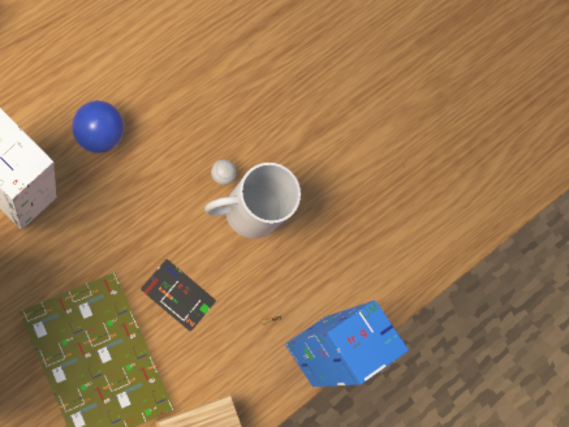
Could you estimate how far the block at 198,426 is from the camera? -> 109.8 centimetres
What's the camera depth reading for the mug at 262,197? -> 122.5 centimetres
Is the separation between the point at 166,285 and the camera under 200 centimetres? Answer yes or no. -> Yes
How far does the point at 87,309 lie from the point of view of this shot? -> 113.6 centimetres
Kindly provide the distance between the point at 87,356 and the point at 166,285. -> 13.5 centimetres
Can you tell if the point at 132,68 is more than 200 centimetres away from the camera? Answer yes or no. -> No
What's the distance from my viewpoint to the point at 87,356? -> 112.4 centimetres
